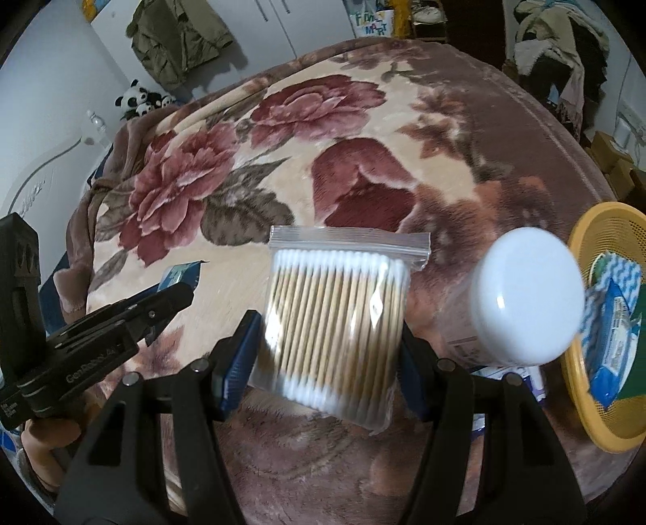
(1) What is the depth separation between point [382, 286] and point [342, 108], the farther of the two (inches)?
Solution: 17.5
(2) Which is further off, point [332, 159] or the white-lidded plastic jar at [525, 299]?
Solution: point [332, 159]
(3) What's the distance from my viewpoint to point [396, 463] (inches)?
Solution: 7.2
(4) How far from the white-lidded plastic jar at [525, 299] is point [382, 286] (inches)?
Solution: 4.3
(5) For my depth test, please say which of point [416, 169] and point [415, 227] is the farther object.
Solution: point [416, 169]
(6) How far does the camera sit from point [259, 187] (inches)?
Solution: 18.6
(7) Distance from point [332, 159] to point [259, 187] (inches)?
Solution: 6.1
